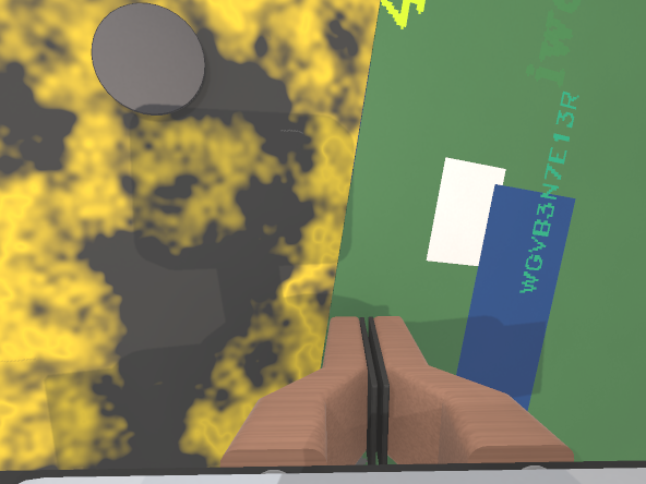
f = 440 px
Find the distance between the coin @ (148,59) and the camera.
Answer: Roughly 0.09 m.
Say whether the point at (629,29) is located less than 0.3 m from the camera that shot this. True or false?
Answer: true
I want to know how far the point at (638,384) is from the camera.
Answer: About 0.16 m.
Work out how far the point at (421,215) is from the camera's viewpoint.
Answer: Around 0.12 m.
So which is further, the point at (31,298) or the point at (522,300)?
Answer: The point at (522,300) is the farther one.
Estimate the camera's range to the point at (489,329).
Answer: I'd estimate 0.13 m.
